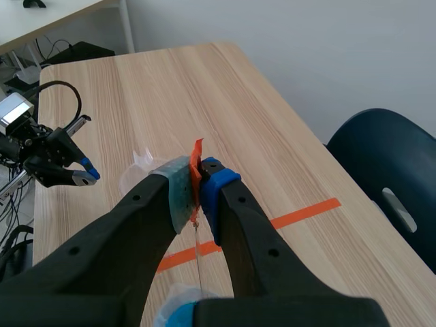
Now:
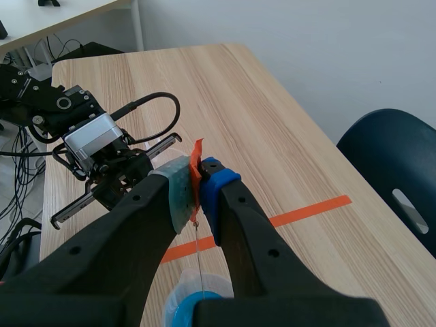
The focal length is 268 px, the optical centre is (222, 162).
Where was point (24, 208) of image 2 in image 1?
[20, 212]
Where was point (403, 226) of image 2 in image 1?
[391, 227]
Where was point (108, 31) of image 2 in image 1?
[97, 30]
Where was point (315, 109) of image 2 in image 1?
[307, 105]
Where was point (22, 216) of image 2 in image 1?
[19, 221]
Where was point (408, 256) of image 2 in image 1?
[396, 258]
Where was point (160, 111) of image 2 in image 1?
[150, 117]
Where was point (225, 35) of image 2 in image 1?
[216, 32]
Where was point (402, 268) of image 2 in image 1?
[390, 270]
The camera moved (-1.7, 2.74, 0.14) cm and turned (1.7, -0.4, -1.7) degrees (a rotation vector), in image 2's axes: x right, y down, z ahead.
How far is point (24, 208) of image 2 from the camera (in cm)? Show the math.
Match in image 1: (20, 212)
Lens distortion: small
With the camera's turn undone = (20, 212) rotated by (-1.7, 0.4, 1.7) degrees = (20, 214)
Disparity in y = 214 − 208 = 6 px, too small to triangulate
Estimated depth ≈ 121.0 cm
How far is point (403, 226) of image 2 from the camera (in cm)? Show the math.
Match in image 1: (391, 227)
Lens distortion: small
With the camera's turn undone = (391, 227) rotated by (-1.7, 0.4, 1.7) degrees = (393, 241)
Disparity in y = 241 − 226 = 15 px
Pixels from centre = 241 − 162 = 79 px
Depth = (focal length × move down − pixels from centre × move ahead) / disparity = (268 × 2.74 − 79 × 0.14) / 15 = (734.32 − 11.06) / 15 = 723.26 / 15 = 48.2 cm
